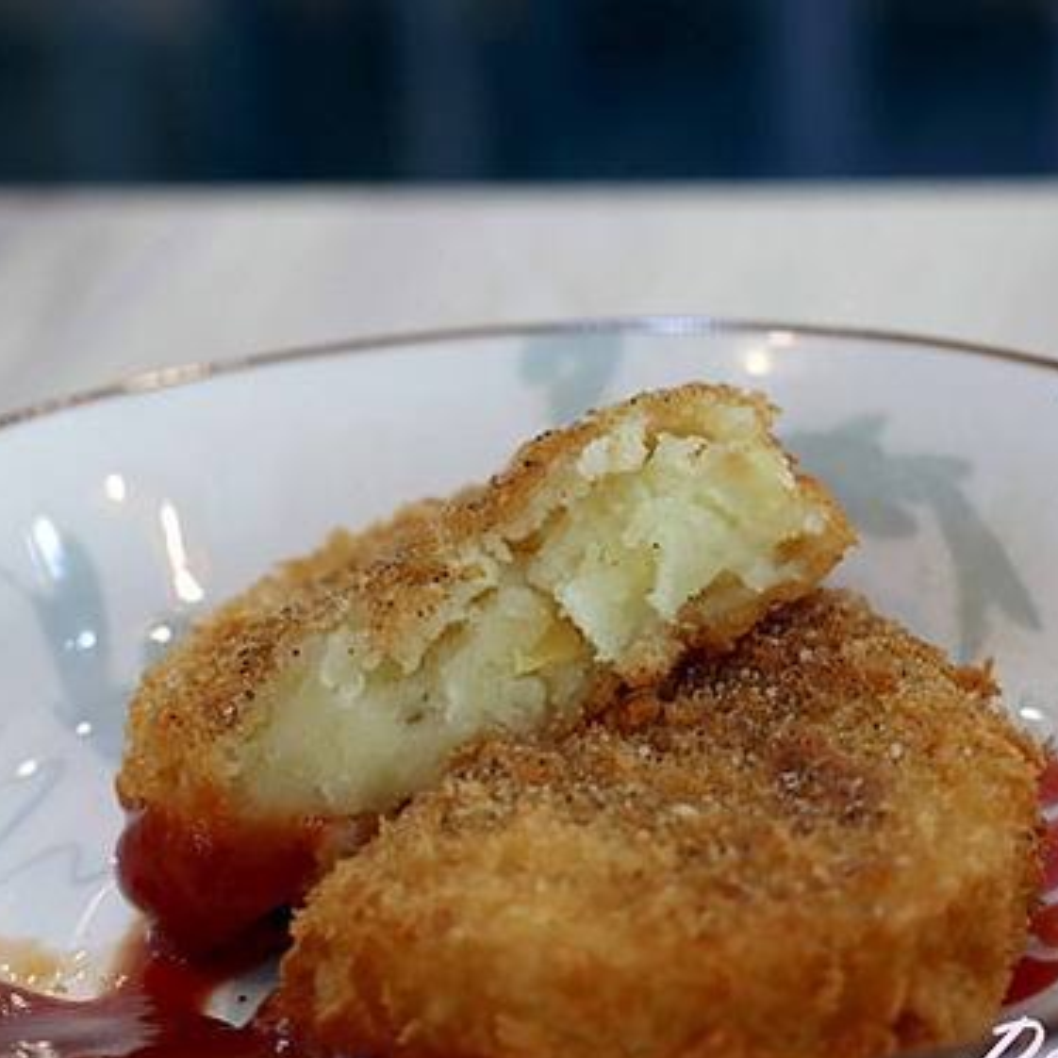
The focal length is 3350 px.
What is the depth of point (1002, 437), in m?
0.336
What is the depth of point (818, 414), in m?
0.347
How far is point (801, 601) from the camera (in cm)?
31.7
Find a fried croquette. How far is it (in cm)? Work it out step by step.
Location: (694, 886)
Edges: (275, 1011), (1039, 768)
Apparent span = sqrt((1039 - 275)**2 + (1011 - 768)**2) = 802 px
Physical span ~ 6.5 cm
Distance from the camera = focal length * physical span / apparent span = 3350 * 6.5 / 802 = 27.2 cm
